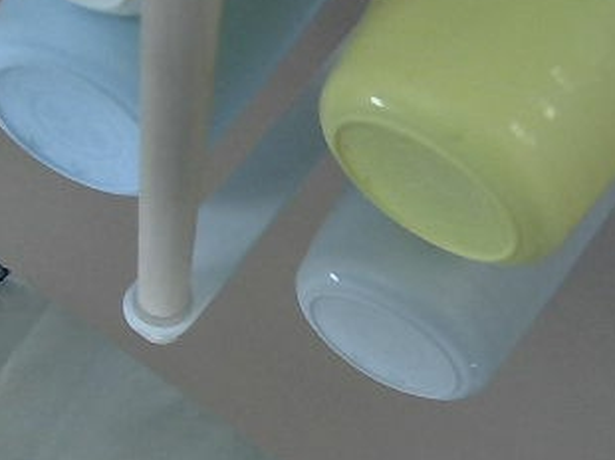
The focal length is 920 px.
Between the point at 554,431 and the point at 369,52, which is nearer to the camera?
the point at 369,52

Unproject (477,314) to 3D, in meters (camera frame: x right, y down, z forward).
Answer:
(0.042, 0.021, 0.225)

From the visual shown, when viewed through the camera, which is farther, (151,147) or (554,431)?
(554,431)

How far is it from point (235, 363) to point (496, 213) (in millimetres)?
599

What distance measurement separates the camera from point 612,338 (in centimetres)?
45.9

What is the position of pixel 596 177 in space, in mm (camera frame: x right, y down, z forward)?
(57, -11, 178)

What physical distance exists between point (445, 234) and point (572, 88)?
4.8 cm

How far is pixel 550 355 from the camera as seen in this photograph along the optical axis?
1.647 feet

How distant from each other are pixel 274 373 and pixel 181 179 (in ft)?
1.74

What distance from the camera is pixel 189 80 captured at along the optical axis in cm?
18.8

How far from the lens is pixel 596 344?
0.47m

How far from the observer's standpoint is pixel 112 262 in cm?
73.3

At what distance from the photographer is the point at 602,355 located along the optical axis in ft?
1.56

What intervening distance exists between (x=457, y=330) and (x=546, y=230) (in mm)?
52

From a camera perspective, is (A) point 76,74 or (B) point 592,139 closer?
(B) point 592,139

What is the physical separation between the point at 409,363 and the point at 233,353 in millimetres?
509

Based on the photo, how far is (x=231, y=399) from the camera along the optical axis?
32.52 inches

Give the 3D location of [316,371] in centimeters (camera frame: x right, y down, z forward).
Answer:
(0.7, 10.5, 68.6)

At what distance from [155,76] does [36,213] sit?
578 mm

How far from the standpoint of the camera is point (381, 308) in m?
0.23

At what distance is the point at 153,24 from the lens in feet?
0.58

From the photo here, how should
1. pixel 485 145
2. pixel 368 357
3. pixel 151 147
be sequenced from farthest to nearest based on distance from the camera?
pixel 368 357 → pixel 151 147 → pixel 485 145

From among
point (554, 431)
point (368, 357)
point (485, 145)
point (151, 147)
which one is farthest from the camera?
point (554, 431)
